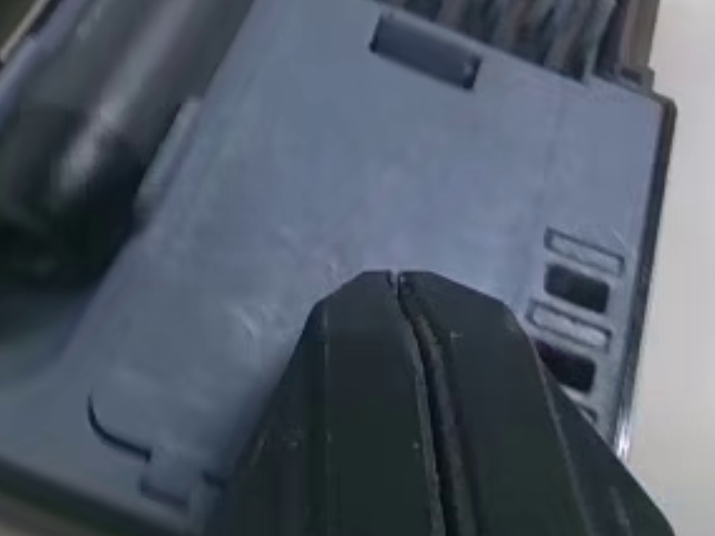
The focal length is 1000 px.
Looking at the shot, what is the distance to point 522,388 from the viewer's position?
7.2cm

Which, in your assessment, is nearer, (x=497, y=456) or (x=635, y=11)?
(x=497, y=456)

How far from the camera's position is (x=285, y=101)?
0.117m

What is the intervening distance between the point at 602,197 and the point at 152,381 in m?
0.059

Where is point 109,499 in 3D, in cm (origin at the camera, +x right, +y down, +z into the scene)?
(-2.3, 2.1, 9.0)

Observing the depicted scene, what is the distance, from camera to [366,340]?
0.256 feet

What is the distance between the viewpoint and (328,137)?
0.380ft

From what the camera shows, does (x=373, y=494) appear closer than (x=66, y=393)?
Yes

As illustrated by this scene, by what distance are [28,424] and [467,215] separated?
5.3cm

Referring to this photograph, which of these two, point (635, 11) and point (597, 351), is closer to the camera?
point (597, 351)

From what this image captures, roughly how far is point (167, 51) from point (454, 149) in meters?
0.036

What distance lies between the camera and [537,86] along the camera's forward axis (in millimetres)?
129

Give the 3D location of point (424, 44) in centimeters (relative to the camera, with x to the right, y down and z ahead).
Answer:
(0.9, -2.9, 12.9)

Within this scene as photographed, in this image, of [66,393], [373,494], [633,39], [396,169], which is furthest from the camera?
[633,39]

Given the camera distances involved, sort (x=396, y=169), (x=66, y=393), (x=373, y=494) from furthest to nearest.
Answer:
1. (x=396, y=169)
2. (x=66, y=393)
3. (x=373, y=494)

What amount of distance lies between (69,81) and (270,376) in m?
0.038

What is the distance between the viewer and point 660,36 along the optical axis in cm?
15.6

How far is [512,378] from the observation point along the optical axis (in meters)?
0.073

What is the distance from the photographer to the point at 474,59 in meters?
0.129

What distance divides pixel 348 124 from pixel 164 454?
0.046 meters

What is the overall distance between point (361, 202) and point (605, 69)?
0.147 feet

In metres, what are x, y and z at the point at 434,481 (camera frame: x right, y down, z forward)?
(0.005, 0.014, 0.063)

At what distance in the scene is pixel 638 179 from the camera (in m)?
0.124
